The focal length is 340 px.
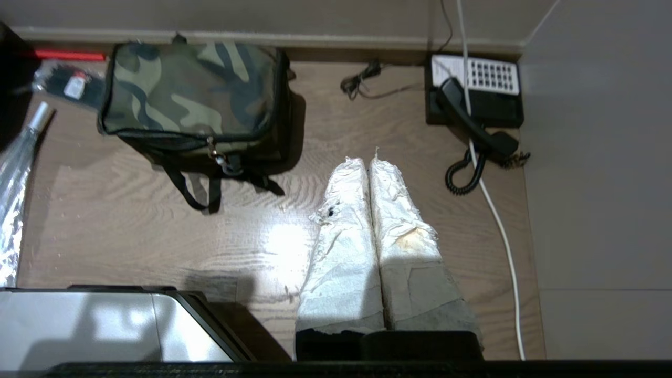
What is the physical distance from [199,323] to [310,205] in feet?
1.131

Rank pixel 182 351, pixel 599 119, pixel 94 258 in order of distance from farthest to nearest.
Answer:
pixel 94 258 → pixel 599 119 → pixel 182 351

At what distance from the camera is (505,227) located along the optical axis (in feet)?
2.330

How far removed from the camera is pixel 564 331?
1.972ft

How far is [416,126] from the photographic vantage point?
776 mm

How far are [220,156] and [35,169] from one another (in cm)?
47.3

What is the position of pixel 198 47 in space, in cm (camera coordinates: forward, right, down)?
(62.3, -25.6, -26.1)

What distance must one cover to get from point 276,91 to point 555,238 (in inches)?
22.81

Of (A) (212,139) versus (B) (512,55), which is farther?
(B) (512,55)

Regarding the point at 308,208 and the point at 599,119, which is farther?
the point at 308,208

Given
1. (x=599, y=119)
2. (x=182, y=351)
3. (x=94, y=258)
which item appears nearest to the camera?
(x=182, y=351)

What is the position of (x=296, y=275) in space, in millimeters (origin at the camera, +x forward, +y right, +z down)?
(682, -83, 172)

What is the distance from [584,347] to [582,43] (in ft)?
1.654

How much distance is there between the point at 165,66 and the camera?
615 millimetres

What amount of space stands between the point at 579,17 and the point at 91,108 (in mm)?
1015

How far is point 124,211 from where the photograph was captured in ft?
2.369

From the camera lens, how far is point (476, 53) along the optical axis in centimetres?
76.9

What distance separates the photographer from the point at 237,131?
59.3 centimetres

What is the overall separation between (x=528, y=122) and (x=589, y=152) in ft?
0.663

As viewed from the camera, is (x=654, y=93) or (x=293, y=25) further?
(x=293, y=25)

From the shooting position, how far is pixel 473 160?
738mm

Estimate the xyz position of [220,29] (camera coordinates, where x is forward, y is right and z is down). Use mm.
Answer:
(739, -256, -349)

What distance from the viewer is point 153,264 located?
2.265ft
